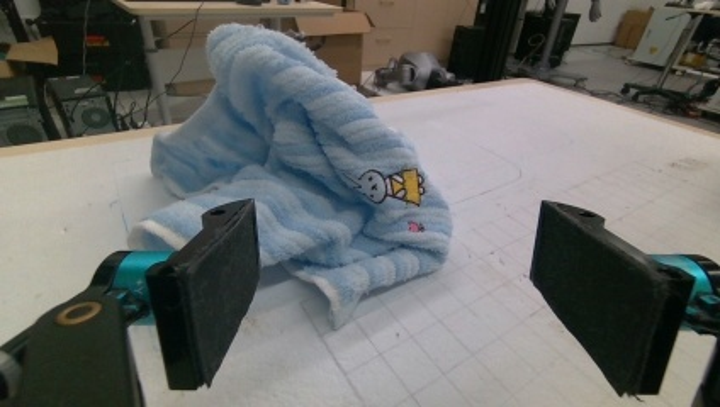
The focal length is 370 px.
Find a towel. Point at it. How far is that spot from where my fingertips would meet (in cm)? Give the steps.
Where the fingertips would meet: pixel (391, 227), depth ≈ 11.4 cm
Towel: pixel (286, 143), depth ≈ 21.8 cm
Forward = object depth − fingertip depth = 21.8 − 11.4 = 10.4 cm
Right of the fingertips ≈ -5.3 cm
Down from the fingertips ≈ -4.3 cm
Total distance = √(forward² + right² + down²) = √(10.4² + (-5.3)² + (-4.3)²) = 12.4 cm
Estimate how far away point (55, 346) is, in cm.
5.1
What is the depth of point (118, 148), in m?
0.34
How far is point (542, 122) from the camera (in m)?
0.48
